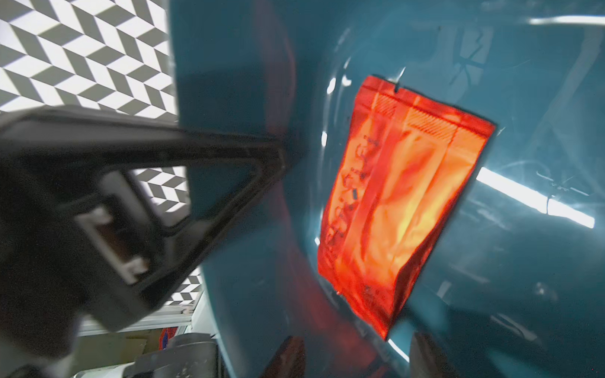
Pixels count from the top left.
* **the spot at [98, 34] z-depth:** 14.7 in.
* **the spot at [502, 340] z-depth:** 3.3 in.
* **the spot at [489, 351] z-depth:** 3.3 in.
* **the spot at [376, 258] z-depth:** 4.4 in.
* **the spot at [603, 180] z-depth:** 2.4 in.
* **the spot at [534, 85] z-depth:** 2.8 in.
